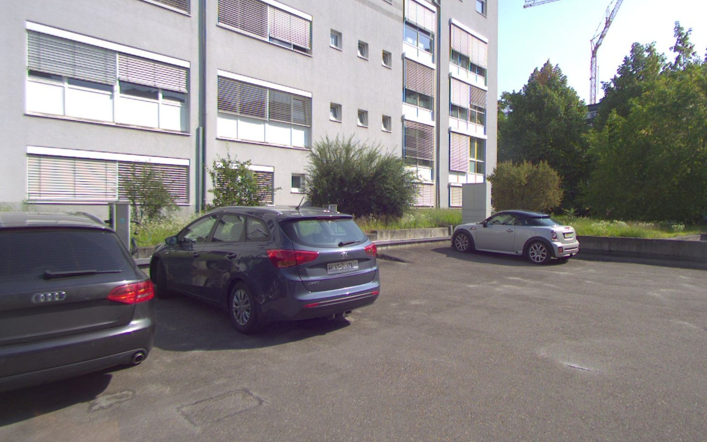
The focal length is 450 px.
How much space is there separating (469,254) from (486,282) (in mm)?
4331

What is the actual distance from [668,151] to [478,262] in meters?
13.0

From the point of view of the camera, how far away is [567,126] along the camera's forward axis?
33943 millimetres

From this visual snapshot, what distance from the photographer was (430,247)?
13770 millimetres

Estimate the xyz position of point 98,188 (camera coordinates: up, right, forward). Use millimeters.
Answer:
(894, -7243, 12994)

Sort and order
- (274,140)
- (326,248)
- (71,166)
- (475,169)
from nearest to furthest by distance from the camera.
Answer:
(326,248) → (71,166) → (274,140) → (475,169)

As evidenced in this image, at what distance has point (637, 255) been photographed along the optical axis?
11865mm

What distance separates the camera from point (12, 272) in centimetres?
325

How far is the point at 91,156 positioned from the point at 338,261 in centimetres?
1064

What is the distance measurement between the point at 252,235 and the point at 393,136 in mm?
17249

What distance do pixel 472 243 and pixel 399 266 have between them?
11.4 feet

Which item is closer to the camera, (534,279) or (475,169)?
(534,279)

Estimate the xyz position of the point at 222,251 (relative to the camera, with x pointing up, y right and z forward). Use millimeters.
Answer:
(-373, -1689, 5830)

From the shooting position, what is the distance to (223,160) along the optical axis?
617 inches

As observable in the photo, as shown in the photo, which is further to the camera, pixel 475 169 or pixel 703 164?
pixel 475 169

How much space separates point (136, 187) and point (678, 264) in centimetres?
1290

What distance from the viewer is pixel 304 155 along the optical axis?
18.1 meters

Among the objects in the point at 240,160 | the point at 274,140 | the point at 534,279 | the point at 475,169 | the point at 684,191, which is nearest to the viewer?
the point at 534,279

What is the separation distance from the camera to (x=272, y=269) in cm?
503

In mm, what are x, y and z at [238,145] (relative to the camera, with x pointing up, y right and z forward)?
(2584, -4065, 15980)

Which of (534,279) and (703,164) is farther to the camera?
(703,164)

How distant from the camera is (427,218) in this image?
15.9 m

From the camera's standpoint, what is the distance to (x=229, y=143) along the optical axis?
15.8 meters
